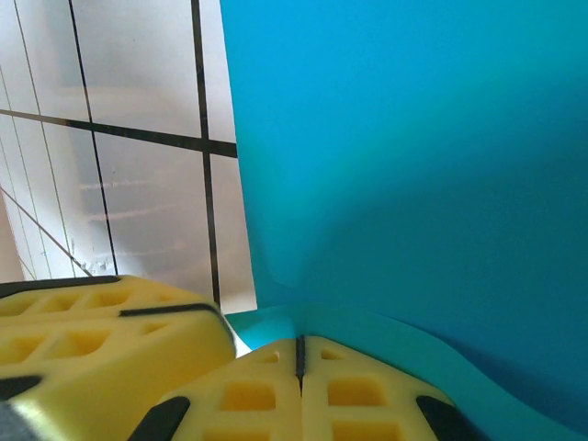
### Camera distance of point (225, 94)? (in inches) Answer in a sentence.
Point (225, 94) is at a depth of 3.7 in.

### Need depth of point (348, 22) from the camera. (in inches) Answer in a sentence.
Point (348, 22) is at a depth of 2.6 in.

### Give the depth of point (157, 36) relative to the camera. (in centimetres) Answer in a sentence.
The z-distance from the camera to point (157, 36) is 11.2 cm.

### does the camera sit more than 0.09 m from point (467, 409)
No

